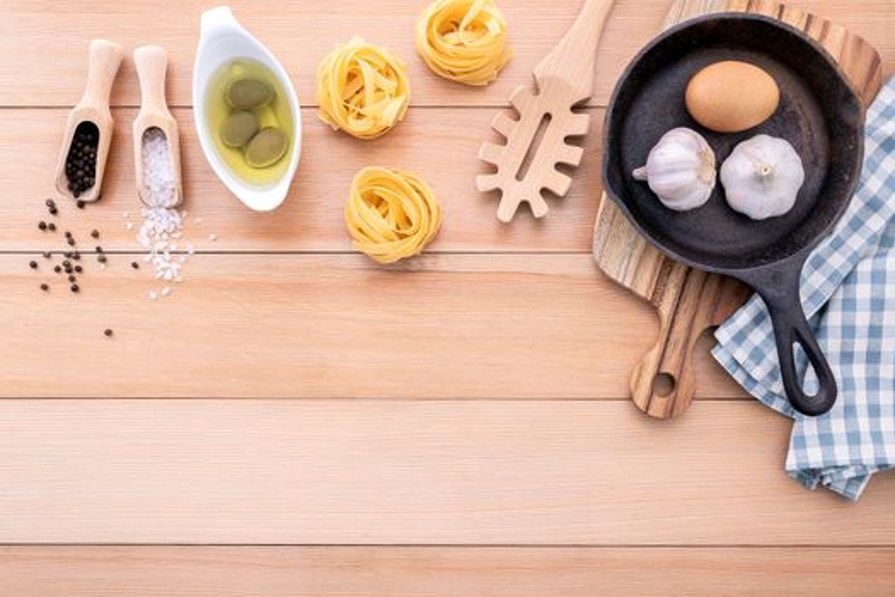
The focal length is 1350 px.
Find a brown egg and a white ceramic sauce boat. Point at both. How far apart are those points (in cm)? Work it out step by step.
Brown egg: at (732, 96), depth ≈ 80.5 cm
White ceramic sauce boat: at (203, 70), depth ≈ 82.2 cm
Difference across the image ≈ 31.8 cm
Depth difference = 82.2 - 80.5 = 1.7 cm
Total distance = √(difference across the image² + depth difference²) = √(31.8² + 1.7²) = 31.8 cm
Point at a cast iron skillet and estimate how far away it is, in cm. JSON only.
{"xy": [715, 222], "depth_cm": 84.9}
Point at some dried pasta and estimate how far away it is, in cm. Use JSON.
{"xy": [362, 89], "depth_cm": 85.6}
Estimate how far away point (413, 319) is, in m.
0.872
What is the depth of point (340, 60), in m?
0.842
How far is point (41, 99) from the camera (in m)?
0.874
